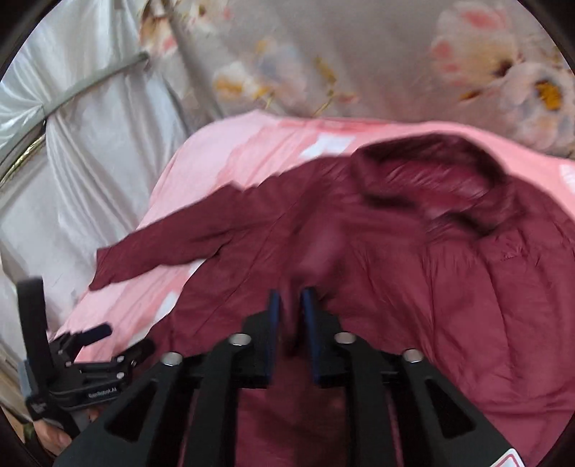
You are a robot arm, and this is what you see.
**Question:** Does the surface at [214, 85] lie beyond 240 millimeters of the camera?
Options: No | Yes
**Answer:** Yes

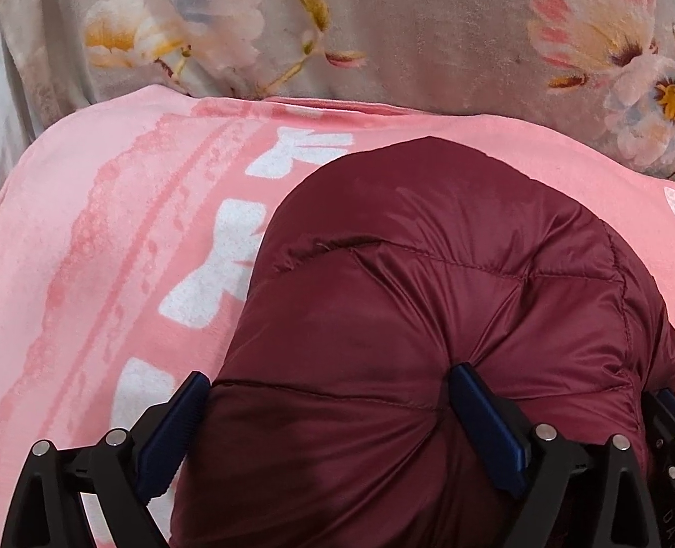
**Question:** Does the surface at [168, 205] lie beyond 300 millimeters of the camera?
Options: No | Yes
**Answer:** No

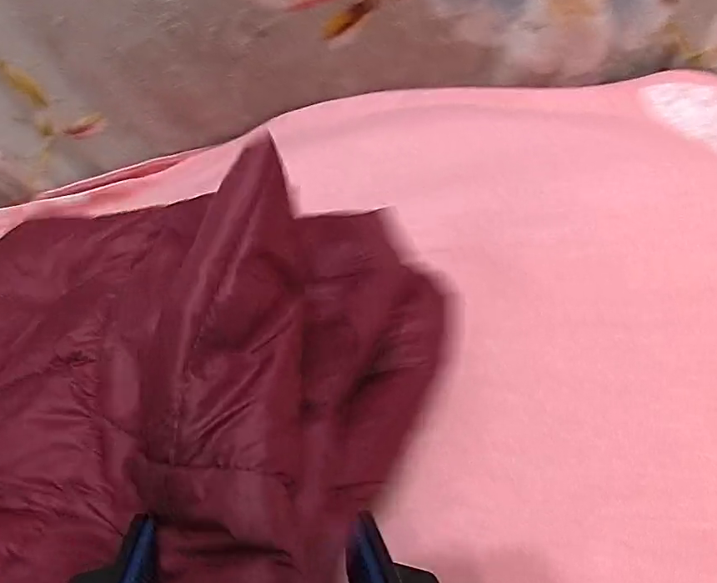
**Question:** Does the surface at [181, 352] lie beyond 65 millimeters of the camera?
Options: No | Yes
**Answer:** Yes

